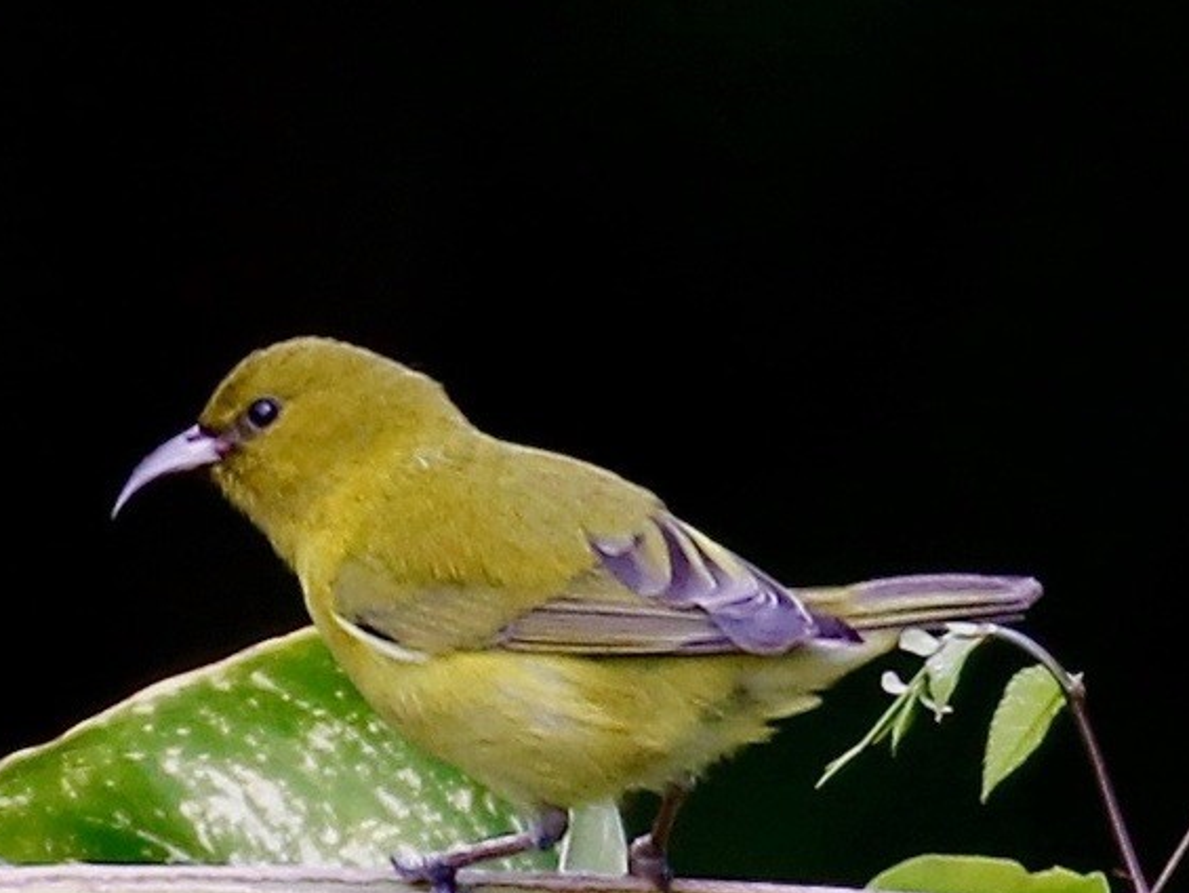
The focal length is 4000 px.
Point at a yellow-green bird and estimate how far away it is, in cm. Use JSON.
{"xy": [531, 594], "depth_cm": 49.8}
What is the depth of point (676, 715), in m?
0.473
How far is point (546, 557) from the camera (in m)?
0.503
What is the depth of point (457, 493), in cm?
52.8
